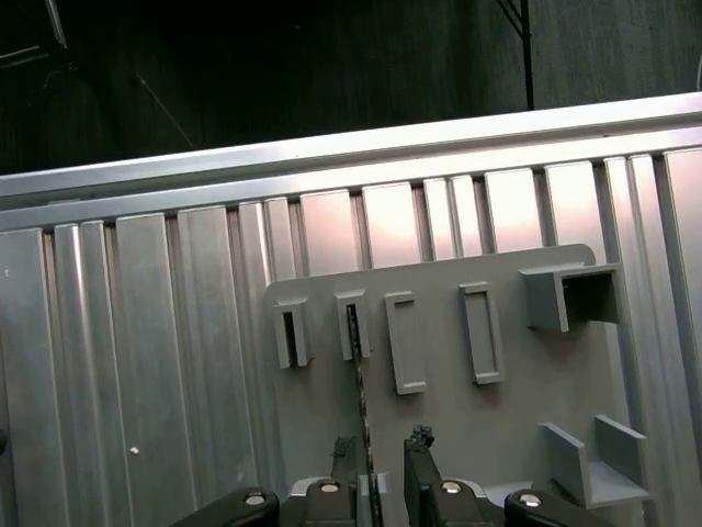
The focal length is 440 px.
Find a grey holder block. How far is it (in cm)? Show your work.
Position in the image: (612, 480)
Opposite edges: (551, 468), (645, 455)
Size in the image = sqrt((645 - 551)^2 + (468 - 455)^2) = 95 px
Physical size: about 5.0 cm
Distance = focal length * physical size / size in the image = 440 * 5.0 / 95 = 23.2 cm
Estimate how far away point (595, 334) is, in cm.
26.8
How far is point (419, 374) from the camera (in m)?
0.257
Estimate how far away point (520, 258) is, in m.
0.270
